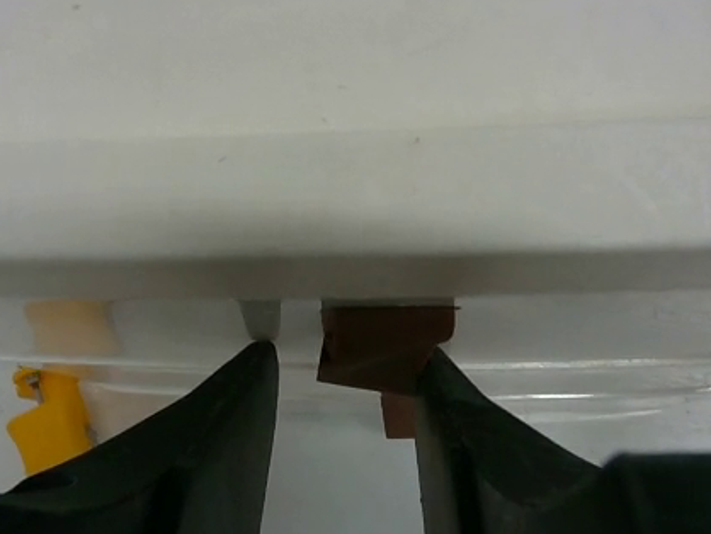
distant one of the surface at (150, 451), the surface at (654, 446): surface at (654, 446)
viewer distance to the surface at (80, 415) (centimeters): 28.9
spatial distance the surface at (654, 446) to the surface at (400, 473) (centimeters): 11.4
nearer item, the surface at (490, 475) vs the surface at (301, 526): surface at (490, 475)
camera-to-surface at (269, 492) distance (centimeters): 30.5
